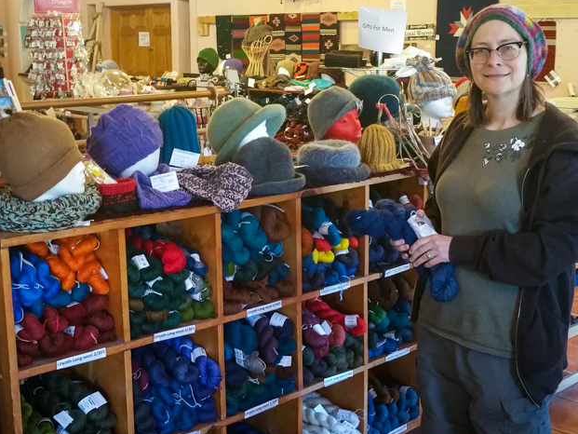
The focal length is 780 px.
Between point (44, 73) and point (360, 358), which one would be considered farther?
point (44, 73)

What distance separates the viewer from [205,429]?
97.6 inches

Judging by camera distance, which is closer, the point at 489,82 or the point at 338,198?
the point at 489,82

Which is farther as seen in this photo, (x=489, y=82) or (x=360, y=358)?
(x=360, y=358)

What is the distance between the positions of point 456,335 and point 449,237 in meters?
0.26

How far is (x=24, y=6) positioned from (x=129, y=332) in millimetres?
11467

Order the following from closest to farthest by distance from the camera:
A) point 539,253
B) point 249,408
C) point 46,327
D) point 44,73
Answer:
1. point 539,253
2. point 46,327
3. point 249,408
4. point 44,73

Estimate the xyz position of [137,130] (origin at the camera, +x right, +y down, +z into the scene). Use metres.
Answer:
(-0.45, -0.26, 2.32)

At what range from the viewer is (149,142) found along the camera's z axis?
2.32 m

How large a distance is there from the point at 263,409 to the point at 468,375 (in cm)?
84

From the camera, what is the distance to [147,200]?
2.24 meters

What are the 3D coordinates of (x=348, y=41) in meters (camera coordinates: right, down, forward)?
(0.62, -1.83, 8.17)

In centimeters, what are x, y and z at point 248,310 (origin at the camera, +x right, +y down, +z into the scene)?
(-13, 30, 253)

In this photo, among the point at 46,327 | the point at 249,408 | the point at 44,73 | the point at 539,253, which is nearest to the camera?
the point at 539,253

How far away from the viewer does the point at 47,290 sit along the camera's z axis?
7.15 feet

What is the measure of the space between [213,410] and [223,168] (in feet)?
2.55

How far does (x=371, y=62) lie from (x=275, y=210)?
9.40 feet

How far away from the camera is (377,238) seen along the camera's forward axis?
3.03 metres

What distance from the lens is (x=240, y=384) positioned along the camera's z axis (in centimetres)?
258

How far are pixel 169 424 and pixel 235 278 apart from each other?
52cm

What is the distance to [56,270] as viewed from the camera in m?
2.18

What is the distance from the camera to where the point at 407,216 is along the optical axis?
7.15 feet

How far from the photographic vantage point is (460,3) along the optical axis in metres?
7.06
